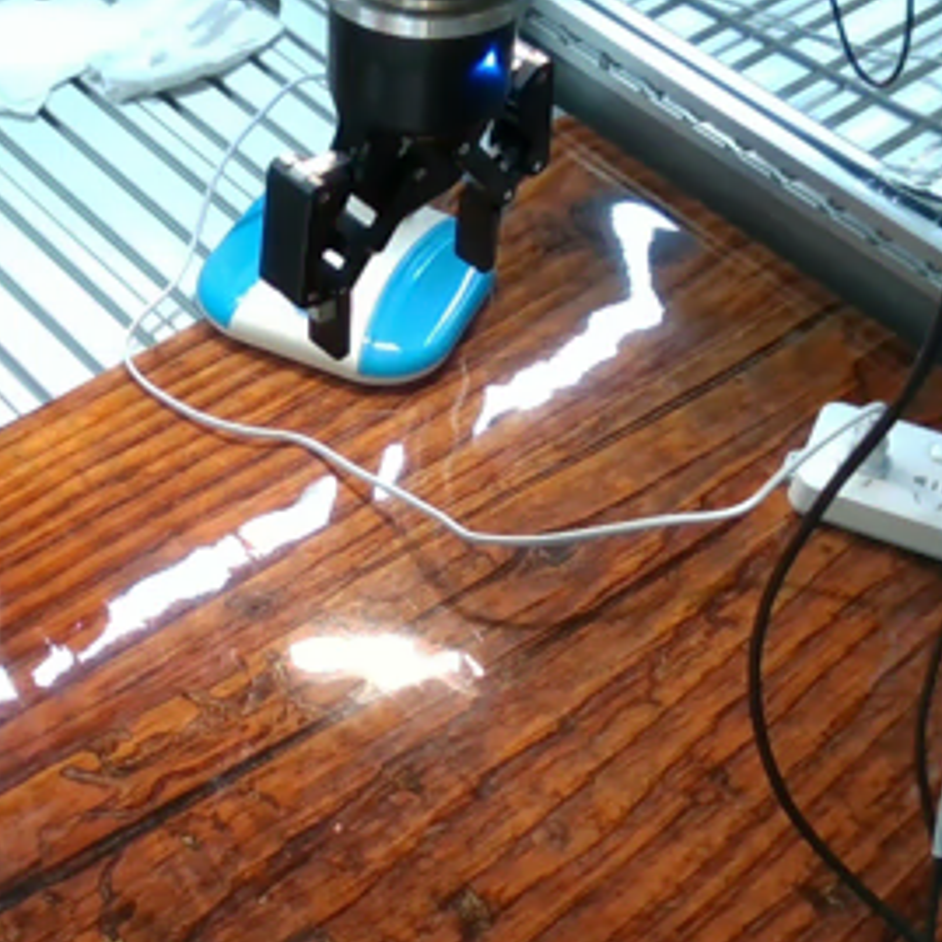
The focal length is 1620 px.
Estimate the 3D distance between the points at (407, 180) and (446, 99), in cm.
4.5
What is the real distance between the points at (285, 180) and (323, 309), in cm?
7.0
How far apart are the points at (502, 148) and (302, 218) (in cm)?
13.5
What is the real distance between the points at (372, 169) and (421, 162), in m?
0.02
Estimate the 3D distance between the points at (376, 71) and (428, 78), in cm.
2.0
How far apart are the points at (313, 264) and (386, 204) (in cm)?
3.9
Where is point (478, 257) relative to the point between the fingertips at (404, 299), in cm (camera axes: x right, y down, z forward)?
3.5, -2.2, 1.3
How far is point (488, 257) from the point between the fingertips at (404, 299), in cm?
4.5
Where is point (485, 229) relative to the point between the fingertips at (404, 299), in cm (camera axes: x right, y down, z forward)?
3.7, -3.2, -0.2
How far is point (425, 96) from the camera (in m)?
0.62
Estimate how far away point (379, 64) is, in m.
0.61
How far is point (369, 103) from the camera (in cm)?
62.8
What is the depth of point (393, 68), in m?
0.61
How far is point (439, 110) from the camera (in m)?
0.62
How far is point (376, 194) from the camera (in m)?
0.67
